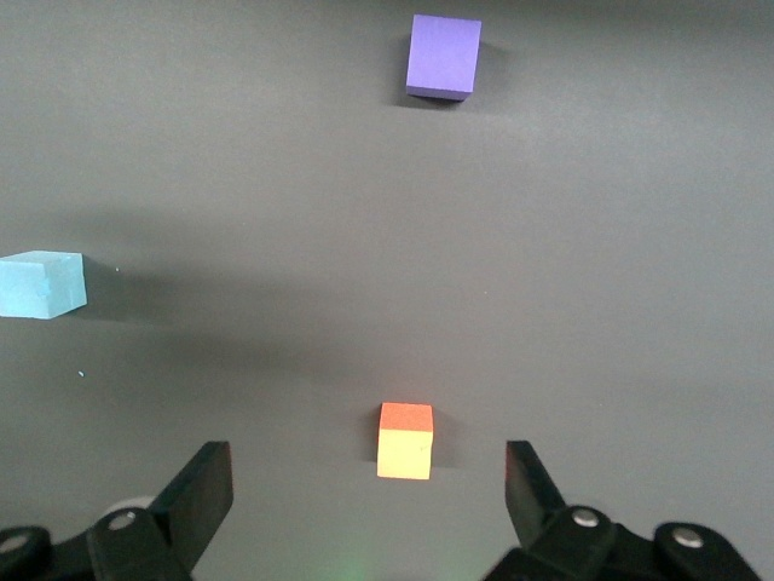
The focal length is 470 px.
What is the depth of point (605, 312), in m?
0.526
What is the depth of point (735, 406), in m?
0.548
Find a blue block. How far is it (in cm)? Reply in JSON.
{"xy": [41, 283], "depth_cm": 48.7}
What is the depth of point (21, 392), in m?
0.585
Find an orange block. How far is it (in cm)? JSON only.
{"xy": [404, 423], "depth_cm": 52.8}
